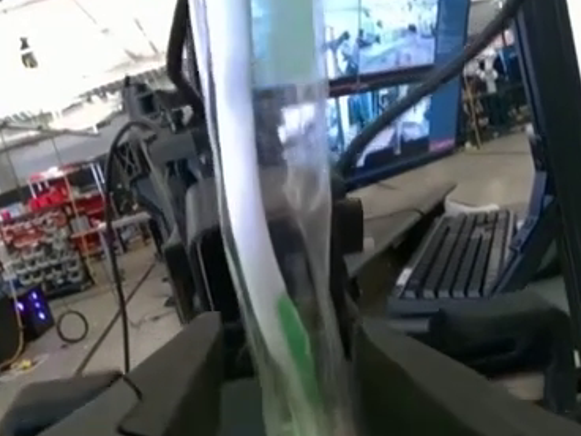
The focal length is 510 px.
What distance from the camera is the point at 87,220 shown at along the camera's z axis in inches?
190.84

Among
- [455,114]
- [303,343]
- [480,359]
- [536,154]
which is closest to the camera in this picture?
[303,343]

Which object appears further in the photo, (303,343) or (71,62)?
(71,62)

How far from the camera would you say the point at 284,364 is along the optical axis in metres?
0.097

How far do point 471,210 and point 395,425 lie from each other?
110.3cm

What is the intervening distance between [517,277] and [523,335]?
0.355m

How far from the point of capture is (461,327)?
0.580 feet

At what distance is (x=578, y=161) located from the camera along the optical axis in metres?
0.491

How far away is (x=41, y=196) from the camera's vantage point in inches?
185.63

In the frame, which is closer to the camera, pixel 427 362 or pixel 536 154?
pixel 427 362

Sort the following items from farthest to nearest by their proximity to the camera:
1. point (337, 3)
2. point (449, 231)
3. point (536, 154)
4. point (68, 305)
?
point (68, 305), point (449, 231), point (337, 3), point (536, 154)

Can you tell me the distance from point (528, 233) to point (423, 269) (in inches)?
12.86

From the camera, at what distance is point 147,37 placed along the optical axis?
15.121 feet

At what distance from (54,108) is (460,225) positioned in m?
4.464

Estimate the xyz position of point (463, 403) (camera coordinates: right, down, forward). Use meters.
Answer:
(0.023, 0.025, 0.069)

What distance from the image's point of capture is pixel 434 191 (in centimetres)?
120.7

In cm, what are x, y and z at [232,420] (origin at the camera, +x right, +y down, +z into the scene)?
(-1.7, 5.9, 14.4)

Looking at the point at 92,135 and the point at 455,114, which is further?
the point at 92,135

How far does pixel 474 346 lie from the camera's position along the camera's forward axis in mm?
181

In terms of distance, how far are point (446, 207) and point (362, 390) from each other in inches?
45.02

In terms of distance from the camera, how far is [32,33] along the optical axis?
4373 millimetres

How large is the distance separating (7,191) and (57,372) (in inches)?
80.58

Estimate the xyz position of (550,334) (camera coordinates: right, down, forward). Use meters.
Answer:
(0.085, 0.038, 0.174)
